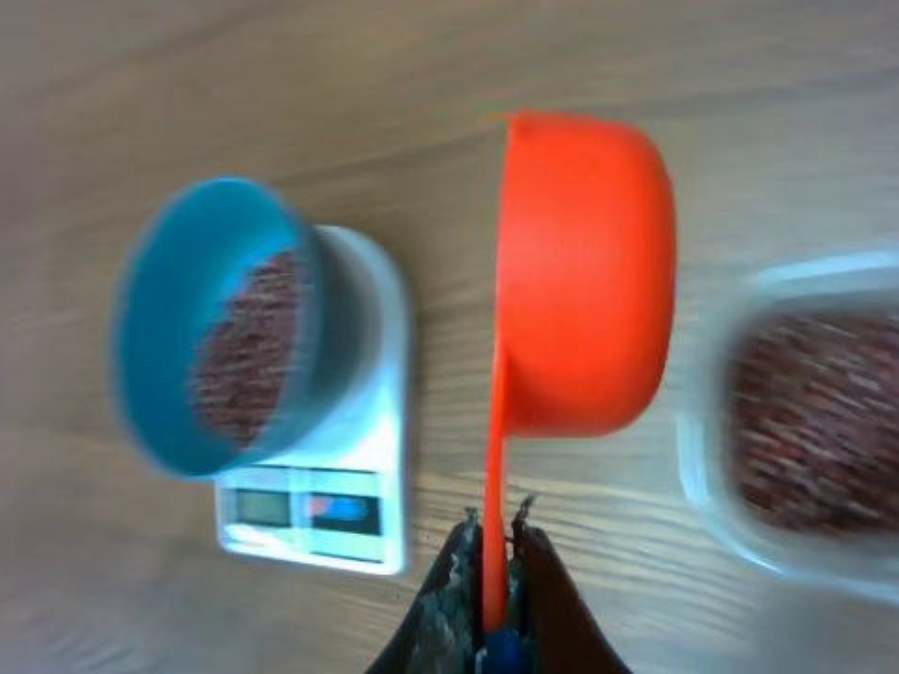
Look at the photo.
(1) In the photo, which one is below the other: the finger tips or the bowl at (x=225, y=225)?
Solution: The finger tips.
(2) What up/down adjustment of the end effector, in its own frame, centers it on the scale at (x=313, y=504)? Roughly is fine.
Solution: Down by 8 in.
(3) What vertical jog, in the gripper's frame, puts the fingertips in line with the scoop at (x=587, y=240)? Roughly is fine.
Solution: Up by 2 in.
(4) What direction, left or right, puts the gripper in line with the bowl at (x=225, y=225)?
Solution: Left.
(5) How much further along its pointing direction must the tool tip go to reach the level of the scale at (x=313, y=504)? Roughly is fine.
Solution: 9 in.
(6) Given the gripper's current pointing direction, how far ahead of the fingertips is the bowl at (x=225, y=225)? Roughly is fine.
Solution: 12 in.
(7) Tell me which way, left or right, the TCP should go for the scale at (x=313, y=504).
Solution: Left.
